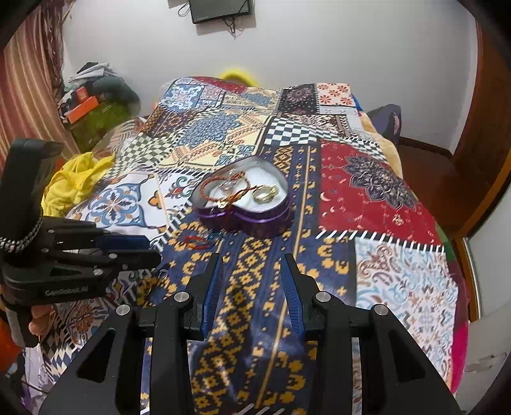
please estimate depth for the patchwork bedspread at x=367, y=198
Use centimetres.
18.9 cm
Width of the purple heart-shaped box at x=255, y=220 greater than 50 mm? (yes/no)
yes
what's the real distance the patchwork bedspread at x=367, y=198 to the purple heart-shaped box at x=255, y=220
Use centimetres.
12.8 cm
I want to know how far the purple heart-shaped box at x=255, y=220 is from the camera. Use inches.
6.6 in
